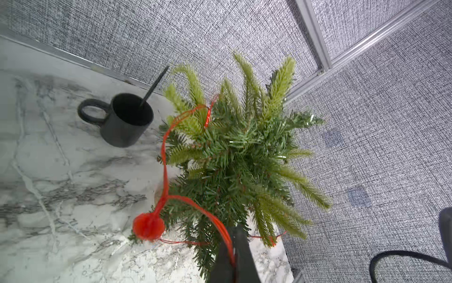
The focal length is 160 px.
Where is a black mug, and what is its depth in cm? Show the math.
Location: (121, 133)
Edges: (100, 131), (133, 94)
Size in pixels = √((133 − 100)² + (131 − 94)²) = 50 px
Real size ≈ 10.4 cm
Distance from the camera = focal length × real size ÷ size in pixels = 160 × 10.4 ÷ 50 = 33.3 cm
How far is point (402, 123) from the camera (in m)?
0.555
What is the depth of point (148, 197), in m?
0.372
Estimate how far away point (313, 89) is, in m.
0.754
